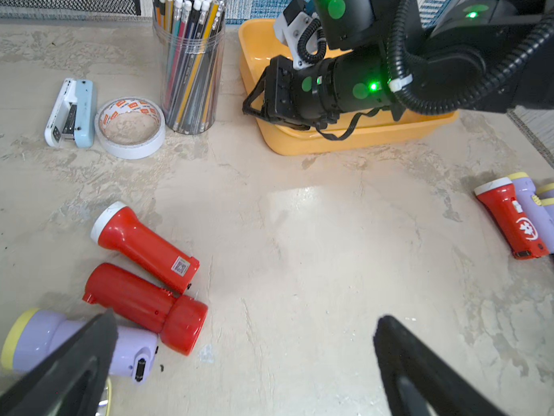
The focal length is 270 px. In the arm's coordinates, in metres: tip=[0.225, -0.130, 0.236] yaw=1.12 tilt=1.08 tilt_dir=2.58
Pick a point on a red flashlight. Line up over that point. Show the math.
Red flashlight: pixel (119, 232)
Where the gripper would land: (206, 358)
Gap right in the picture ≈ -0.104 m
Gap up in the picture ≈ 0.104 m
Picture right, in the arm's axes = (cos(yaw), sin(yaw)) = (cos(1.12), sin(1.12)) = (0.436, 0.900)
Picture up, in the arm's axes = (-sin(yaw), cos(yaw)) = (-0.900, 0.436)
Move = gap right × picture right + gap up × picture up = -0.104 × (0.436, 0.900) + 0.104 × (-0.900, 0.436) = (-0.139, -0.048) m
Goal = tip + move = (0.225, -0.130) + (-0.139, -0.048) = (0.086, -0.178) m
Length of the move = √((-0.139)² + (-0.048)²) = 0.147 m
Lined up before the move (within 0.02 m)? 0.147 ≥ 0.02, so no
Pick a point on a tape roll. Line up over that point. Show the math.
Tape roll: pixel (116, 107)
Where the gripper would land: (206, 358)
Gap right in the picture ≈ -0.158 m
Gap up in the picture ≈ 0.290 m
Picture right, in the arm's axes = (cos(yaw), sin(yaw)) = (cos(1.12), sin(1.12)) = (0.436, 0.900)
Picture up, in the arm's axes = (-sin(yaw), cos(yaw)) = (-0.900, 0.436)
Move = gap right × picture right + gap up × picture up = -0.158 × (0.436, 0.900) + 0.290 × (-0.900, 0.436) = (-0.330, -0.016) m
Goal = tip + move = (0.225, -0.130) + (-0.330, -0.016) = (-0.105, -0.146) m
Length of the move = √((-0.330)² + (-0.016)²) = 0.330 m
Lined up before the move (within 0.02 m)? 0.330 ≥ 0.02, so no
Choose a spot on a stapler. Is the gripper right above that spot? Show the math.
Stapler: pixel (71, 120)
Where the gripper would land: (206, 358)
Gap right in the picture ≈ -0.204 m
Gap up in the picture ≈ 0.250 m
Picture right, in the arm's axes = (cos(yaw), sin(yaw)) = (cos(1.12), sin(1.12)) = (0.436, 0.900)
Picture up, in the arm's axes = (-sin(yaw), cos(yaw)) = (-0.900, 0.436)
Move = gap right × picture right + gap up × picture up = -0.204 × (0.436, 0.900) + 0.250 × (-0.900, 0.436) = (-0.314, -0.075) m
Goal = tip + move = (0.225, -0.130) + (-0.314, -0.075) = (-0.089, -0.205) m
Length of the move = √((-0.314)² + (-0.075)²) = 0.323 m
Lined up (within 0.02 m)? 0.323 ≥ 0.02, so no
